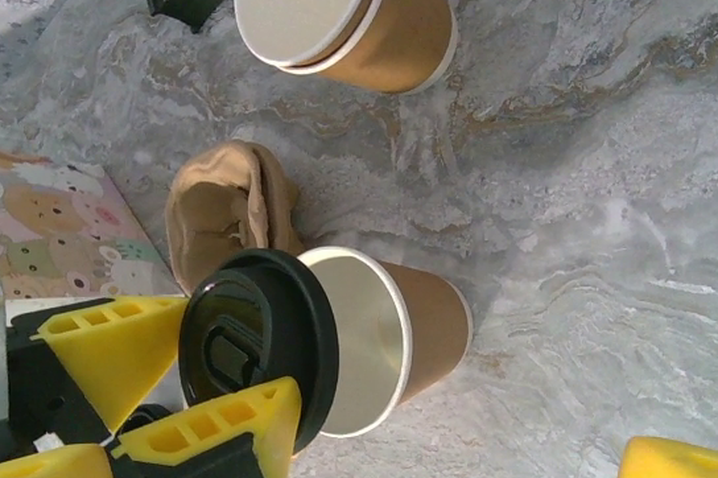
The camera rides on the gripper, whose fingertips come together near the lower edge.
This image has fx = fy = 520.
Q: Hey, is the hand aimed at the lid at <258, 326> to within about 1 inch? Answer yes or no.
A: No.
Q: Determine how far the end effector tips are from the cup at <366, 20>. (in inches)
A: 7.8
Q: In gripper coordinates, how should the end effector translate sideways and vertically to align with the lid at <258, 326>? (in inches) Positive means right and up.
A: (-1.6, -1.2)
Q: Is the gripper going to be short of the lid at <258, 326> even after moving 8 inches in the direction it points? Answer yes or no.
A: No.
